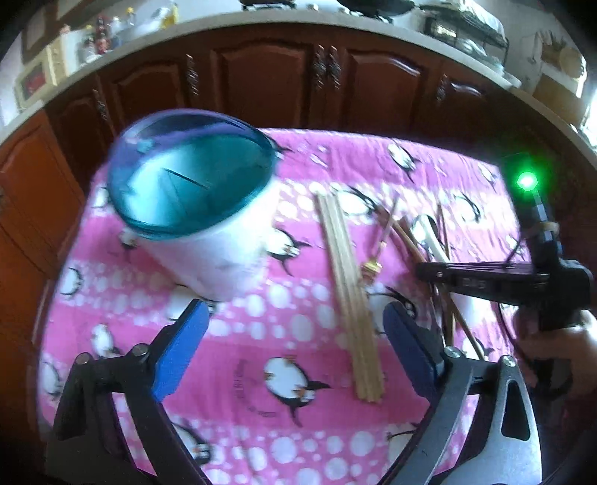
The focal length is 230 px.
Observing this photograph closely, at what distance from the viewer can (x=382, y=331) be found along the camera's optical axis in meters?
0.191

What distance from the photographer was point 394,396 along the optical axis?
0.152m

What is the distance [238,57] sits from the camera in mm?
504

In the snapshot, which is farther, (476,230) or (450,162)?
(450,162)

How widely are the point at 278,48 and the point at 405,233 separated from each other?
636 mm

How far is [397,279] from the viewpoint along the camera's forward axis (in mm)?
223

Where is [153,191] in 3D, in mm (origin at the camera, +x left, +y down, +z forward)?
(115, -43, 158)

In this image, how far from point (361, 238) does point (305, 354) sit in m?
0.141

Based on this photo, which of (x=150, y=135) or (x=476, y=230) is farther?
(x=476, y=230)

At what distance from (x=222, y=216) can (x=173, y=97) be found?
0.754m

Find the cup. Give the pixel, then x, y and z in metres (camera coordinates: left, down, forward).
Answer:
(202, 209), at (0.078, -0.029, 0.180)

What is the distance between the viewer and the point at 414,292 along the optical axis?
21.3cm

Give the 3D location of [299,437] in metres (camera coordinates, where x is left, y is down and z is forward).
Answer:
(-0.004, 0.152, 0.133)

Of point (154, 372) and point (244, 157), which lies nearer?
point (154, 372)

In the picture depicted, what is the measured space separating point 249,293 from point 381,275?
0.442 ft

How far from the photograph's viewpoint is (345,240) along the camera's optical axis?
0.250 metres

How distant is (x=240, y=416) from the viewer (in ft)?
0.467

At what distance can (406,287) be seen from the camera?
0.713 feet

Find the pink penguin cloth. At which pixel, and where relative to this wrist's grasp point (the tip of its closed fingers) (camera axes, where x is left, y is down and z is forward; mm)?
[231, 336], offset (56, 47, 55)
